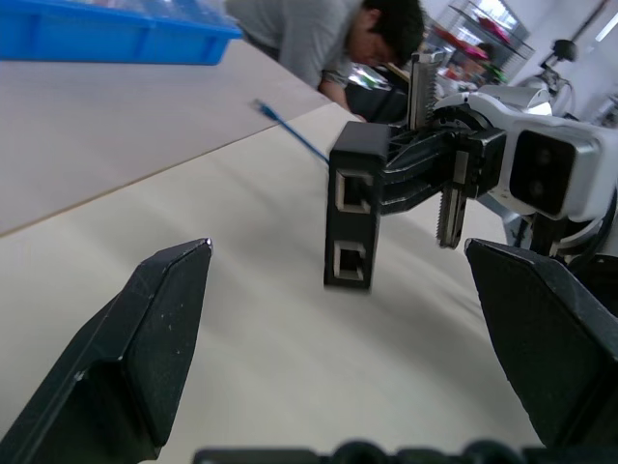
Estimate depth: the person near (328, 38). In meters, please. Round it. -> Its depth is about 0.99 m.
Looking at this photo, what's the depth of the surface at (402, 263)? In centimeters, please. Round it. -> I'd estimate 36 cm.
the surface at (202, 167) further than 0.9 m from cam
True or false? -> False.
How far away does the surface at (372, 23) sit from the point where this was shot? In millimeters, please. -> Depth: 989 mm.
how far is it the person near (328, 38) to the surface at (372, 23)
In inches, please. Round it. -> Straight line: 5 in.
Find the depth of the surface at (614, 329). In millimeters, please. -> Somewhere near 63 mm.
